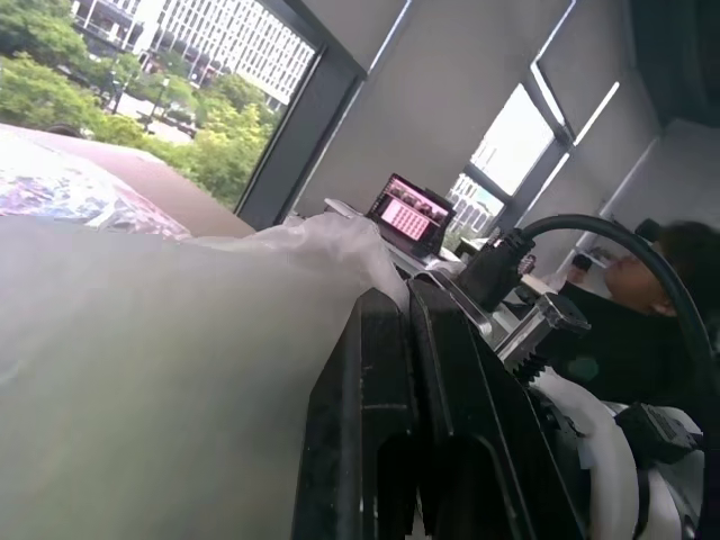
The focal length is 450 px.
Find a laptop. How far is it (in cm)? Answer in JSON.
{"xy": [408, 225], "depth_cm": 124.2}
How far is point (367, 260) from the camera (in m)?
0.098
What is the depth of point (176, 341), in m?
0.081
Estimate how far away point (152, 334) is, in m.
0.080
